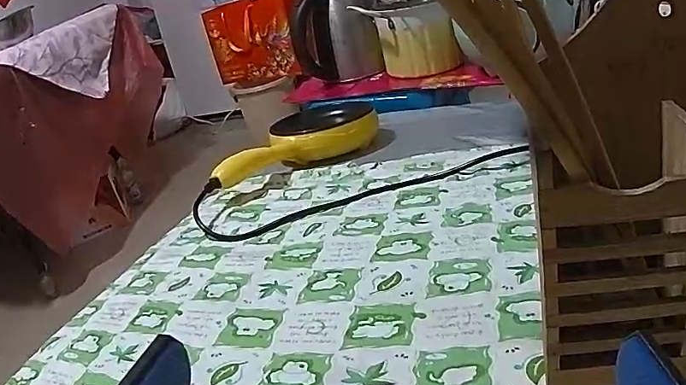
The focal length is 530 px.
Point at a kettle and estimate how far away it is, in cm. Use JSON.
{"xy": [334, 39], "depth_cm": 101.9}
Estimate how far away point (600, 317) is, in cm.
21.6
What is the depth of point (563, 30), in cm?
84.6
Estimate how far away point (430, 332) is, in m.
0.31
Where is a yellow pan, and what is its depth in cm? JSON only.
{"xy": [328, 131], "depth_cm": 65.7}
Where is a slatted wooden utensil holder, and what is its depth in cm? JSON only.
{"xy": [671, 259], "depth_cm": 20.6}
